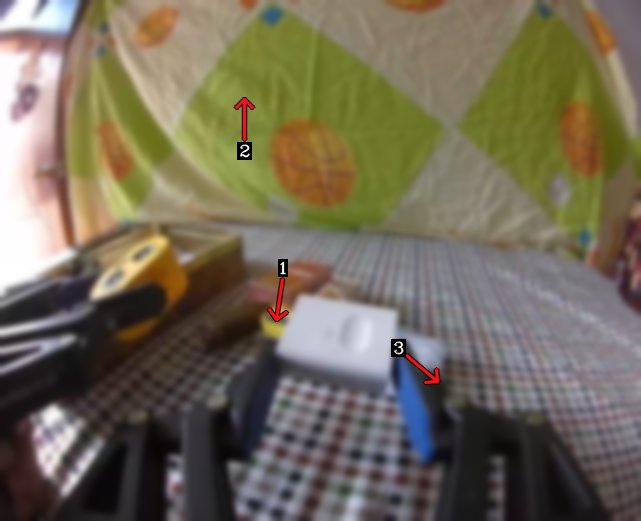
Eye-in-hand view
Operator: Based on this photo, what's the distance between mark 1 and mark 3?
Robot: roughly 147 millimetres
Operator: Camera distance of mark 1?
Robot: roughly 210 millimetres
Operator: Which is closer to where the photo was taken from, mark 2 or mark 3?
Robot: mark 3
